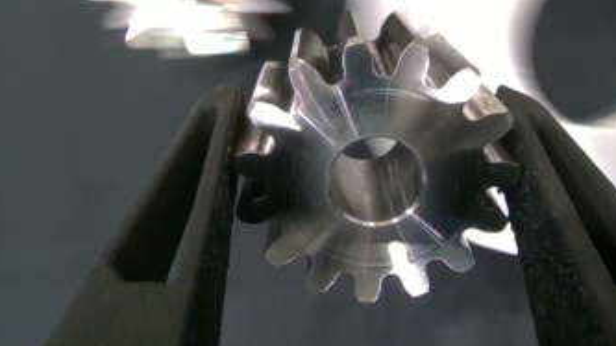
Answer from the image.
How much distance separates the camera from the spot at x=420, y=74?
Answer:
Roughly 3.9 in.
I need to know: is the spot @ x=369, y=178 over 7 in from the camera? (yes/no)
Answer:
No.
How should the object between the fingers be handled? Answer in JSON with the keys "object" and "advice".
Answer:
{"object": "metal gear", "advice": "Grip it firmly and evenly from opposite sides, since the metal is smooth and shiny, and avoid dropping it or knocking its teeth."}
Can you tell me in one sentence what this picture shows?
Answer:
A shiny metal gear with a round hole through its centre sits between two dark gripper fingers, with blurry bright metallic or white objects on a dark surface behind it.
Depth estimate for the spot at x=613, y=80, please.
Answer:
Roughly 7.1 in.
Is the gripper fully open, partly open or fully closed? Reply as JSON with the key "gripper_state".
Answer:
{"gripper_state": "partly open"}
